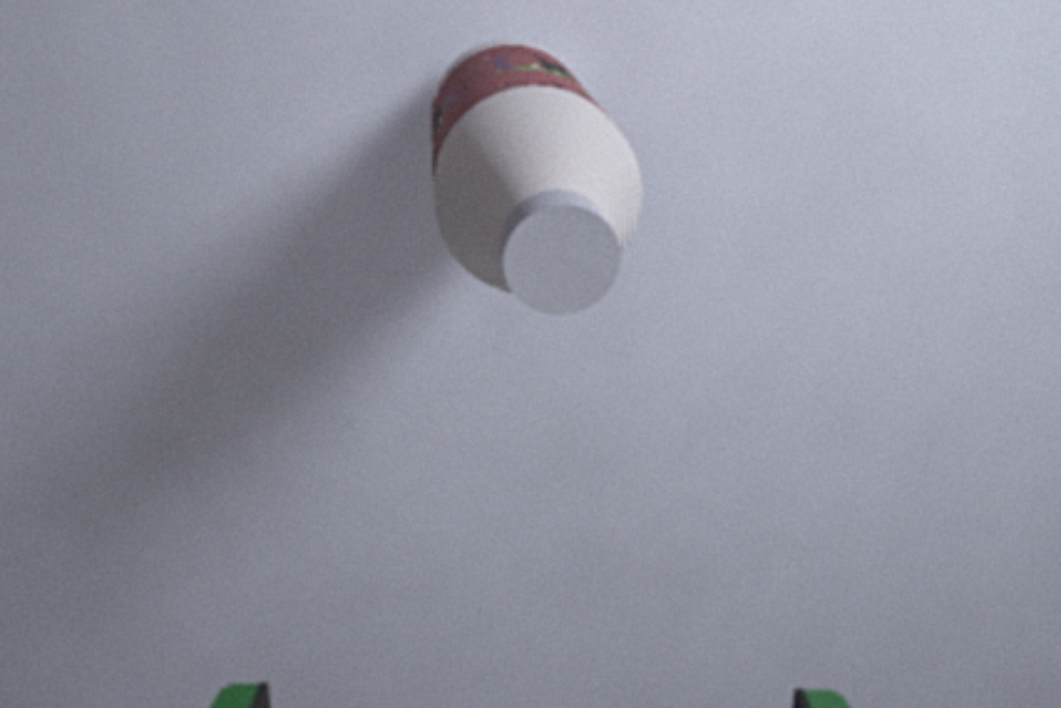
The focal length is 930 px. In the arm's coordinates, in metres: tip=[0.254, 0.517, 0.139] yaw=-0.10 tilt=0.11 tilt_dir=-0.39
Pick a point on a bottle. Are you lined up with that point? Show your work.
Bottle: pixel (530, 177)
Going straight down, the gripper lands at: (466, 226)
Error right in the image ≈ 0.017 m
Error up in the image ≈ 0.018 m
Image right, in the arm's axes = (cos(yaw), sin(yaw)) = (cos(-0.10), sin(-0.10)) = (0.995, -0.100)
Image up, in the arm's axes = (-sin(yaw), cos(yaw)) = (0.100, 0.995)
Move = error right * image right + error up * image up = 0.017 * (0.995, -0.100) + 0.018 * (0.100, 0.995) = (0.019, 0.016) m
Target = tip + move = (0.254, 0.517) + (0.019, 0.016) = (0.273, 0.533) m
Distance to move = sqrt(0.019^2 + 0.016^2) = 0.025 m
Lined up (within 0.02 m)? 0.025 >= 0.02, so no
